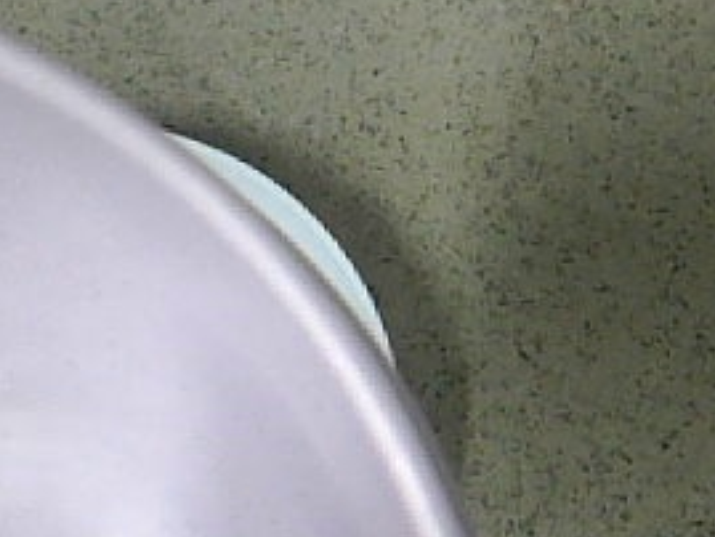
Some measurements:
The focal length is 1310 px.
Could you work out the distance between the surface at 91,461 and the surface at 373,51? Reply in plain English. It's about 286 millimeters.
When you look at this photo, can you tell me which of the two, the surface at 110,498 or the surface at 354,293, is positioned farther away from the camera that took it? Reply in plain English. The surface at 354,293, it's more distant.
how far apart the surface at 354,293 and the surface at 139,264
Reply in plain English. It comes to 217 millimeters.
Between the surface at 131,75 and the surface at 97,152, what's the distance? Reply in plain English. I'd say 319 millimeters.
